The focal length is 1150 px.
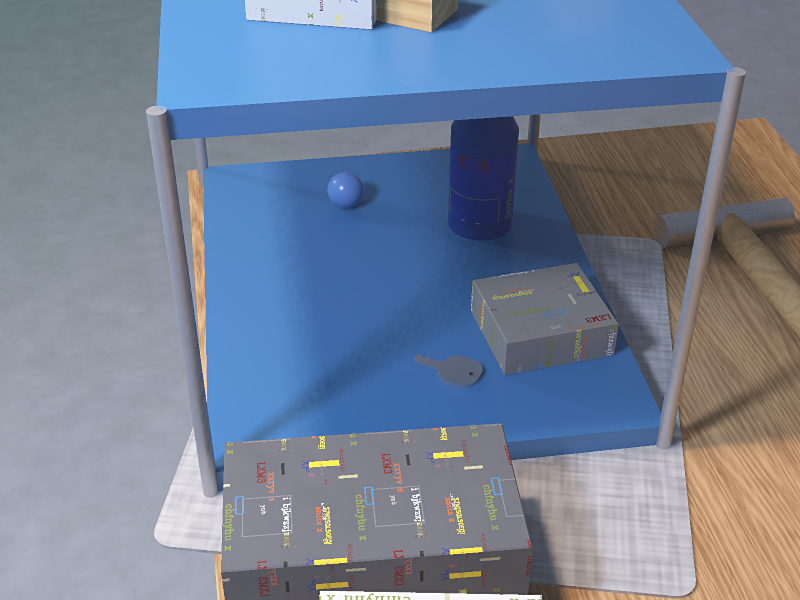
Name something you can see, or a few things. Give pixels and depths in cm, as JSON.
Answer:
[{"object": "hammer", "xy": [745, 246], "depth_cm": 88.1}, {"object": "key", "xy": [454, 370], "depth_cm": 76.7}]

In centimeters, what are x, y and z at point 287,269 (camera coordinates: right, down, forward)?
(-8.5, -2.3, 86.4)

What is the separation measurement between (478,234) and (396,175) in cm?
11.6

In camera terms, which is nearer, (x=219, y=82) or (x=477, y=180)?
(x=219, y=82)

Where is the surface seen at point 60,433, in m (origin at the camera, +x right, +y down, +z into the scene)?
(-0.576, 0.227, 1.948)

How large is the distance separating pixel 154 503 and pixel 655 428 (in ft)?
4.092

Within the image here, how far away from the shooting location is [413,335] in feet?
2.631

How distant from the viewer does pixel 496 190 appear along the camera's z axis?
0.868 metres

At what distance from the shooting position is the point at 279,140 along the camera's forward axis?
273.8 centimetres

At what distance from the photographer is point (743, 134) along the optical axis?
106.6 centimetres

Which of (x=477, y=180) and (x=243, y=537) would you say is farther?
(x=477, y=180)

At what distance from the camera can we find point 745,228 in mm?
896

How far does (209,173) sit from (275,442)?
1.261 feet

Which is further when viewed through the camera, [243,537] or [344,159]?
[344,159]

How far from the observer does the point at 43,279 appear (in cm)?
229.6

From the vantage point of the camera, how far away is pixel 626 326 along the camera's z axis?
83.6 centimetres

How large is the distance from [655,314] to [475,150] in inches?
7.08

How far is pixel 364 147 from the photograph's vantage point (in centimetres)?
271.2
